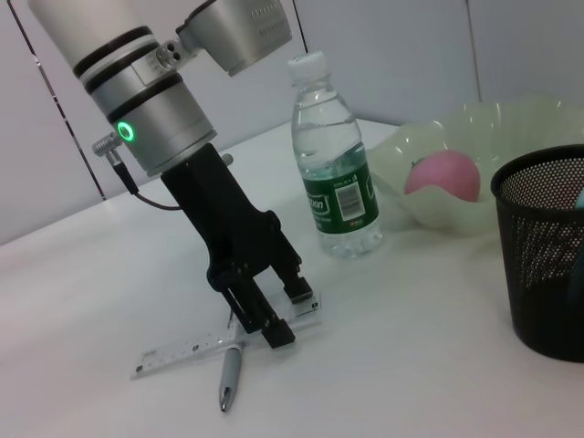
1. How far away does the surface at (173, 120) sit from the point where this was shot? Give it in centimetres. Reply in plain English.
Measured from the camera, the surface at (173, 120) is 34.1 cm away.
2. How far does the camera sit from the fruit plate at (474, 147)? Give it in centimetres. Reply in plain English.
The estimated depth of the fruit plate at (474, 147) from the camera is 59.0 cm.
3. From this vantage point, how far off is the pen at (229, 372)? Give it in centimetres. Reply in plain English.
The distance between the lens and the pen at (229, 372) is 39.2 cm.
